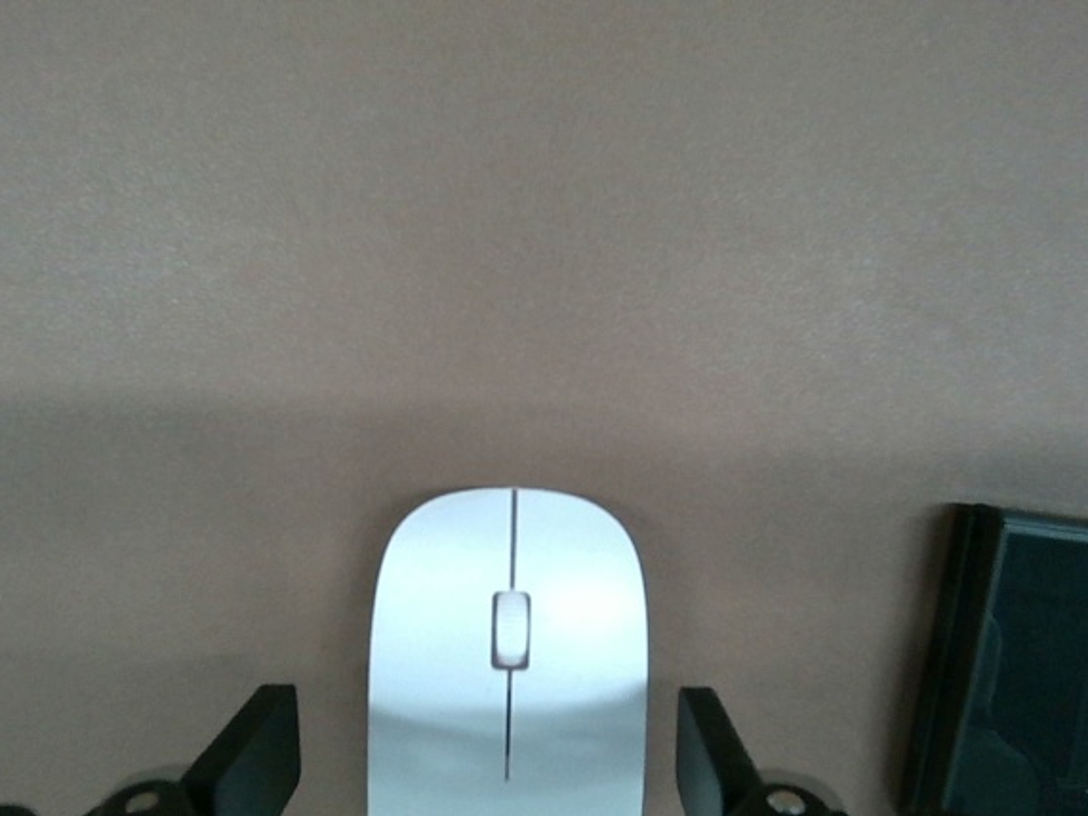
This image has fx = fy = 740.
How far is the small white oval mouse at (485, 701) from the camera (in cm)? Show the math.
True span ≈ 5.5 cm
Edge pixels: (370, 701), (644, 701)
Span in the image = 644 - 370 = 274 px
Distance = focal length × true span / span in the image = 740 × 5.5 / 274 = 14.9 cm
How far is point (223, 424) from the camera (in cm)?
16.1
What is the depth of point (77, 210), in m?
0.16
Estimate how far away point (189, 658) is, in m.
0.17
